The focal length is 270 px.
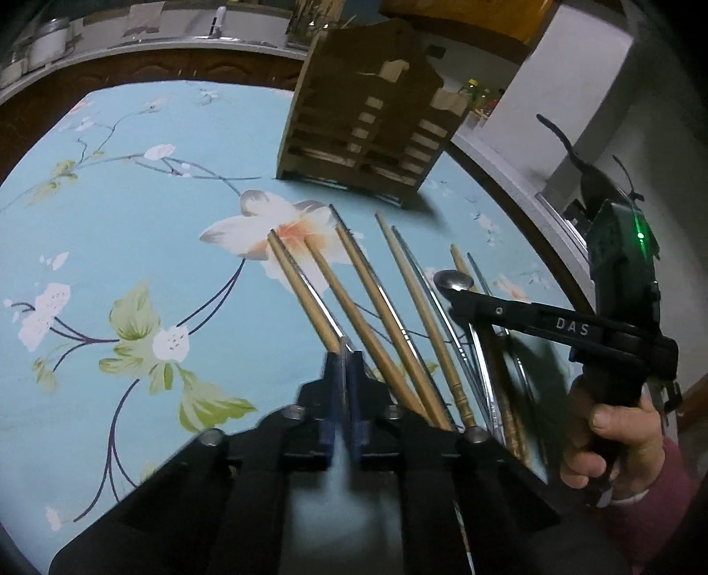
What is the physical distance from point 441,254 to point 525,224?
355 mm

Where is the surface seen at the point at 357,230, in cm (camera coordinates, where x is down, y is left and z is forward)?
(-4.8, -1.4, 21.7)

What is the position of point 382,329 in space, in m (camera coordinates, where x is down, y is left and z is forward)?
(0.024, -0.026, 0.165)

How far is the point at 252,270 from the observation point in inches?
6.10

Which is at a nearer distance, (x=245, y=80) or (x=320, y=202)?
(x=320, y=202)

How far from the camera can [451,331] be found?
0.601 ft

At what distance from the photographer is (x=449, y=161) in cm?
50.7

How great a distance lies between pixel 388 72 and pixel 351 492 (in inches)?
11.62

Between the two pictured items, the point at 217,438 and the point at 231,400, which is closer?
the point at 217,438

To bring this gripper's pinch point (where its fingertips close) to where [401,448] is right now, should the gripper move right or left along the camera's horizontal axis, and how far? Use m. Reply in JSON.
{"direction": "right", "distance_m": 0.018}

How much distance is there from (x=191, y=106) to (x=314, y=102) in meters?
0.241

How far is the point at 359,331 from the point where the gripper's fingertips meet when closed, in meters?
0.030

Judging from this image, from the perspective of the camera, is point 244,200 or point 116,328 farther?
point 244,200

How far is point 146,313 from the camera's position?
11.3cm

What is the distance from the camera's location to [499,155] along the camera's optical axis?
72.6cm

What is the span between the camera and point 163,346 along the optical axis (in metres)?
0.108

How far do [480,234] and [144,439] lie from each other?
0.382 metres

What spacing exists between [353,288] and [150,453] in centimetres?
14.9

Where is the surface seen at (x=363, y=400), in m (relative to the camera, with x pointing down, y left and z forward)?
(0.040, -0.008, 0.092)

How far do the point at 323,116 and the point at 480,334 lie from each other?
0.213 meters

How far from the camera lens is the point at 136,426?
3.19 inches

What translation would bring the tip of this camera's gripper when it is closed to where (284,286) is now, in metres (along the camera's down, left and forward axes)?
(-0.037, 0.032, 0.027)

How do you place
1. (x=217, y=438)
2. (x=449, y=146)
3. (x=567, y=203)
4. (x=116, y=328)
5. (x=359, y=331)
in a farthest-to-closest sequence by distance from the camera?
(x=567, y=203)
(x=449, y=146)
(x=359, y=331)
(x=116, y=328)
(x=217, y=438)

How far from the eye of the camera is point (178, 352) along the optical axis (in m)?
0.110

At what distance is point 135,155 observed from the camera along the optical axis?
0.178 m

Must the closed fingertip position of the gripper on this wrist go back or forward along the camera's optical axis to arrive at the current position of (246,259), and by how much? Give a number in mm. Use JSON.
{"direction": "forward", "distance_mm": 28}

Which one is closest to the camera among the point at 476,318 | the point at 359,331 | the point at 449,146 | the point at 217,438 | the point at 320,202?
the point at 217,438
